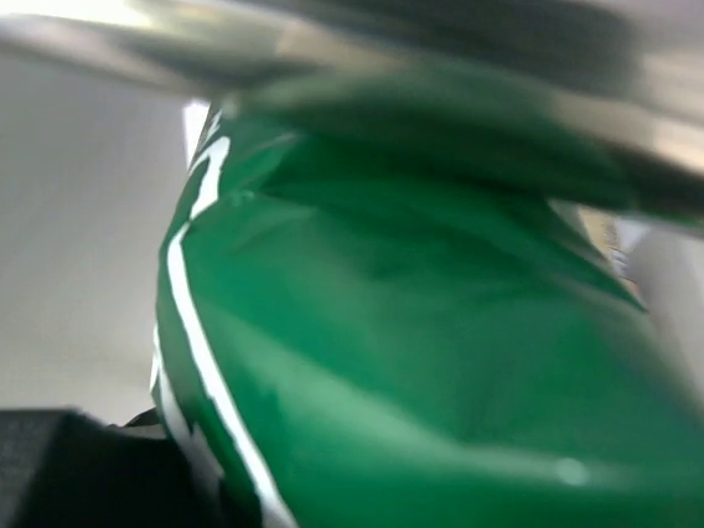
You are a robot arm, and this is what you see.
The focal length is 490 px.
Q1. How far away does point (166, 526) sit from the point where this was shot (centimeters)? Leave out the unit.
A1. 4.3

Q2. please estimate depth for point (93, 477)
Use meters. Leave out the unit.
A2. 0.032

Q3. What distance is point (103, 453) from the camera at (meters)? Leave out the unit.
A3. 0.033

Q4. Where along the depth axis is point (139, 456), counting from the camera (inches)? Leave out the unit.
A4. 1.5

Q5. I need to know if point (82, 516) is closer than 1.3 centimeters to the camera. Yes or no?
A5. no

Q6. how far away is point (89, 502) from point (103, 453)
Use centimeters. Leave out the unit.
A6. 0.3

